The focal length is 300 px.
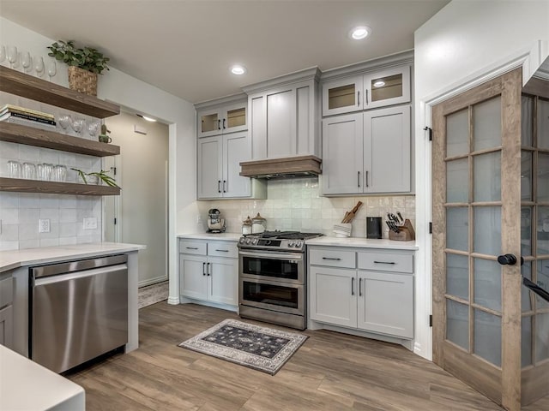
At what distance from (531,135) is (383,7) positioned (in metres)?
1.37

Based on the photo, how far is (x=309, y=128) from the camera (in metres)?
3.29

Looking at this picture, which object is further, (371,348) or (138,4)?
(371,348)

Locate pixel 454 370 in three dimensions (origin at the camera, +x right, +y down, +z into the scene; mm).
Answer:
(1313, 1206, 2184)

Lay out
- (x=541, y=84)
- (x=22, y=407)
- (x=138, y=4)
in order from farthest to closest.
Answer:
(x=138, y=4)
(x=541, y=84)
(x=22, y=407)

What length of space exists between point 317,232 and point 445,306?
1.66m

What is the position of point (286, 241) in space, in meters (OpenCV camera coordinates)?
(0.13, 0.38, 3.15)

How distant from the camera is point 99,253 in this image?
7.54ft

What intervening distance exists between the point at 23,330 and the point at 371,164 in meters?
3.10

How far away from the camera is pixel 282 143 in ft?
11.3

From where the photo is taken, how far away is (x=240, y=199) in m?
4.29

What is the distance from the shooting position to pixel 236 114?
400 cm

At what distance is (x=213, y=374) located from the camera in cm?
222

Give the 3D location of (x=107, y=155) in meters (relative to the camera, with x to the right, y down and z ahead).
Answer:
(-1.62, -0.49, 2.90)

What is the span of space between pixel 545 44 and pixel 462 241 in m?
1.26

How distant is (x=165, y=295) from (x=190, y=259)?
34.7 inches

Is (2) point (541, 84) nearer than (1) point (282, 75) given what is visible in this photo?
Yes

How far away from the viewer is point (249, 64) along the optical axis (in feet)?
10.2

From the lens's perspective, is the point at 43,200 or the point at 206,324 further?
the point at 206,324

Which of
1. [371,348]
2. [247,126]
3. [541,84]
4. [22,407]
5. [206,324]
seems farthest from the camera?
[247,126]

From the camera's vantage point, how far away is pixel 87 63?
8.93 feet

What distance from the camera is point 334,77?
3260 millimetres

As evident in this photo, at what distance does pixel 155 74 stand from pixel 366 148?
2.44 meters
